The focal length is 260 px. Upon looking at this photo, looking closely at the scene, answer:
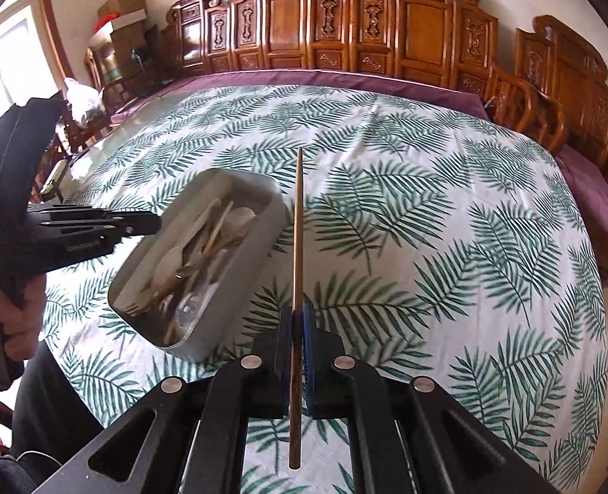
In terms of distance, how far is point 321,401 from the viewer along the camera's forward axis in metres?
0.067

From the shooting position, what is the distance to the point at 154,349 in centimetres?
21.9

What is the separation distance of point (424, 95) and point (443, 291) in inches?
36.29

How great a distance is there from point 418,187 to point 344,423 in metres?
0.301

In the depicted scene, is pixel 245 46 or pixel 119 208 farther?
pixel 245 46

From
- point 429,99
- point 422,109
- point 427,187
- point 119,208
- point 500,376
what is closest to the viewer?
point 500,376

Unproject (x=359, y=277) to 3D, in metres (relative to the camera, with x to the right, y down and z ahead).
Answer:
(0.056, 0.031, 0.253)

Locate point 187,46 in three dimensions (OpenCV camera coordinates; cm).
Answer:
(-78.9, -138.6, 120.9)

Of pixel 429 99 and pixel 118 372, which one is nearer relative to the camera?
pixel 118 372

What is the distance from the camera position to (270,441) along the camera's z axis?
165 millimetres

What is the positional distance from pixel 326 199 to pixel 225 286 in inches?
6.93

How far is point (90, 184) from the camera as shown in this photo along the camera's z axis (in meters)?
0.446

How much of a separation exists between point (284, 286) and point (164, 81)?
1977 millimetres

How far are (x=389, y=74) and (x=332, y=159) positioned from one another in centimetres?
97.4

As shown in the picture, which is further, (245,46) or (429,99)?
(245,46)

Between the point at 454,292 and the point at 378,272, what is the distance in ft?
0.287

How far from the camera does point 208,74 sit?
1.282m

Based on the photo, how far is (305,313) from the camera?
0.112m

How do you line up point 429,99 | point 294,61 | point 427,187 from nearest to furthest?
1. point 427,187
2. point 429,99
3. point 294,61

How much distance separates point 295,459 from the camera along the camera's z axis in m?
0.090

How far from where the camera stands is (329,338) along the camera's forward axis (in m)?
0.096

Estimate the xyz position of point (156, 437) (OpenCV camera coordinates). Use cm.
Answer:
(-3.7, 4.9, 4.3)

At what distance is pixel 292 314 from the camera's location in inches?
4.46
